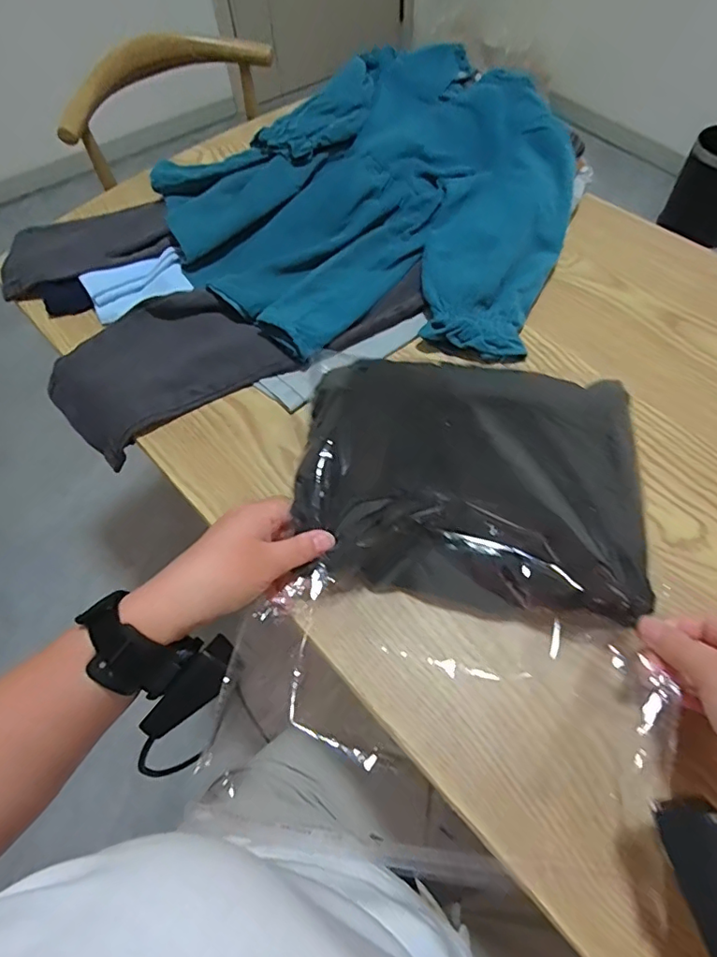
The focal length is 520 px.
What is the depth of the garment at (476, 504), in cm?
38.5
